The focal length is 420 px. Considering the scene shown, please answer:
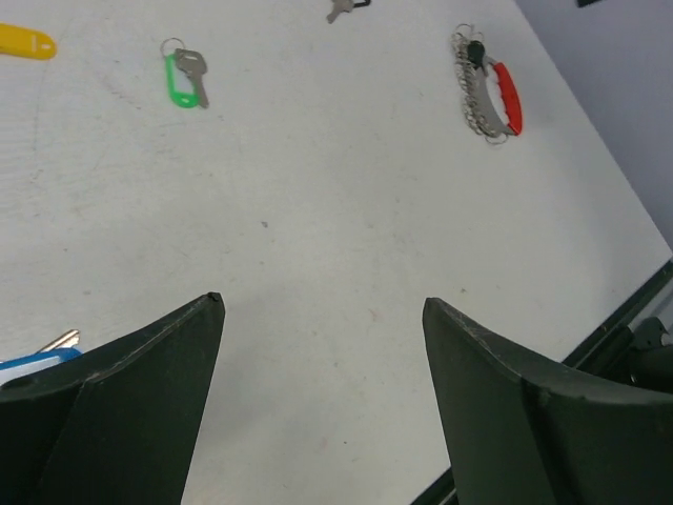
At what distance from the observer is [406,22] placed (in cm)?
48.5

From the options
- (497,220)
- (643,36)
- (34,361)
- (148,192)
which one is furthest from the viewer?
(643,36)

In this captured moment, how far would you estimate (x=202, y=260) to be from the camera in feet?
0.902

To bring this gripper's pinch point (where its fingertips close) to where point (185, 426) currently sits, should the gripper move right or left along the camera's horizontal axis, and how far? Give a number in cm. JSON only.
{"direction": "left", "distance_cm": 3.7}

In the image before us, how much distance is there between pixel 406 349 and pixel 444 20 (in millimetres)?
435

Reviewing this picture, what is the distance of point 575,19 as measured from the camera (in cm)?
62.8

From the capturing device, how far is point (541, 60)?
611mm

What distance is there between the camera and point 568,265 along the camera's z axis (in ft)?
1.513

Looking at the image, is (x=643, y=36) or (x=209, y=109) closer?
(x=209, y=109)

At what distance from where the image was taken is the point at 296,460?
25.8 centimetres

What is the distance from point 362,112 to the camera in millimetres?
395

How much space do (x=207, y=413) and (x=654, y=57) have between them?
724 millimetres

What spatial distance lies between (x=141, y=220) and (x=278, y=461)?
0.175m

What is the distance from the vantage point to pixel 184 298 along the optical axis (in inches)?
10.29

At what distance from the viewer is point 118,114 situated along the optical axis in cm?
28.4

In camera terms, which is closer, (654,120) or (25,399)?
(25,399)

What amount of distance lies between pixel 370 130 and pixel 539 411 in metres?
0.357

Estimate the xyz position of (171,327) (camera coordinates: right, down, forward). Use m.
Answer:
(-0.043, 0.019, 0.110)

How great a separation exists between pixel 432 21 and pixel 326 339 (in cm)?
43.4

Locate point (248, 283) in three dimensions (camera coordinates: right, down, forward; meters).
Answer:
(-0.059, 0.018, 0.284)

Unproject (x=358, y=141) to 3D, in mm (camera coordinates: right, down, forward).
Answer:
(22, -106, 379)

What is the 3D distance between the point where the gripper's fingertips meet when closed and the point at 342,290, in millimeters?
167

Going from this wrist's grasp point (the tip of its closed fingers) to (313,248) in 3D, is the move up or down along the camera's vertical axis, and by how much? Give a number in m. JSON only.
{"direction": "up", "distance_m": 0.023}

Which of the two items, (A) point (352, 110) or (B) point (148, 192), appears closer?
(B) point (148, 192)

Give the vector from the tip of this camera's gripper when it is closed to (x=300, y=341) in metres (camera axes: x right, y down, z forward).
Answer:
(-0.019, 0.041, 0.137)

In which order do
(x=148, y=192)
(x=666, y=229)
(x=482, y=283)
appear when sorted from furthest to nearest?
1. (x=666, y=229)
2. (x=482, y=283)
3. (x=148, y=192)

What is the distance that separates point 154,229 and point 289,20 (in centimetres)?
25.7
